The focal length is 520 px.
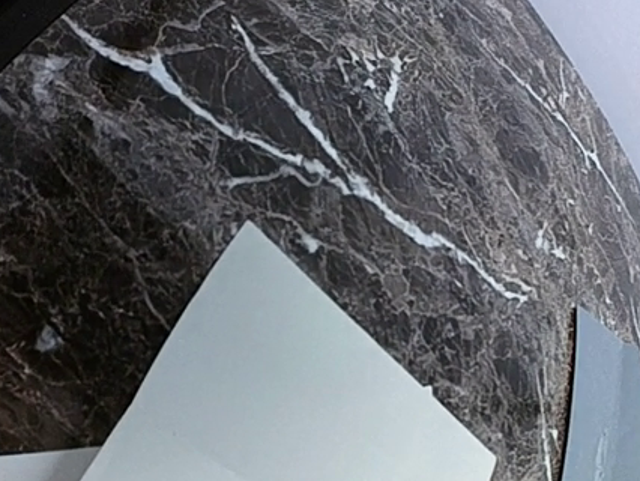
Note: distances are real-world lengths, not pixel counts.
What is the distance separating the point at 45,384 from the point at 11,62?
0.10m

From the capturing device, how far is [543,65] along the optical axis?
0.40 metres

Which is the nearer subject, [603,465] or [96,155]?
[96,155]

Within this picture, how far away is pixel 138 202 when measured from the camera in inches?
6.41

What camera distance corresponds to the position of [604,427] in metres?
0.34

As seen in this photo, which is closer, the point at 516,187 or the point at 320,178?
the point at 320,178

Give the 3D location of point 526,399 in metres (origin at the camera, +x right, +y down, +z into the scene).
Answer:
(0.124, 0.092, 0.281)

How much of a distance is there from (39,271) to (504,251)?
0.805ft

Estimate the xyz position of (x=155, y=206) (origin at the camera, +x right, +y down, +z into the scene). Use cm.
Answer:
(-5.5, -1.2, 16.6)

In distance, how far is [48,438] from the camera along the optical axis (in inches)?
5.07

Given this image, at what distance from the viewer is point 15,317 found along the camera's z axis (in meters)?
0.13

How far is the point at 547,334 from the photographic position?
0.31 m

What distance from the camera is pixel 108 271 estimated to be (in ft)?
0.50

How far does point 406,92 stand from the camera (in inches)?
10.38

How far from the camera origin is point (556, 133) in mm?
379

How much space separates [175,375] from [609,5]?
0.49 metres

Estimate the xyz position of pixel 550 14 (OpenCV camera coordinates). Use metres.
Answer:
(0.229, -0.223, 0.444)

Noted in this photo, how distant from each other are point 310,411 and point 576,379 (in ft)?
0.74

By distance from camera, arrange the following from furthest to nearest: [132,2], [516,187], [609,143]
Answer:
[609,143] > [516,187] > [132,2]

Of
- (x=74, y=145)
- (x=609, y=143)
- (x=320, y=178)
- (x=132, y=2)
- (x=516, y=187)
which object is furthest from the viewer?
(x=609, y=143)

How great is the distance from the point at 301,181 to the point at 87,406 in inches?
4.65

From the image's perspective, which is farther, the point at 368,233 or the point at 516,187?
the point at 516,187

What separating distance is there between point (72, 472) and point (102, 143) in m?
0.11
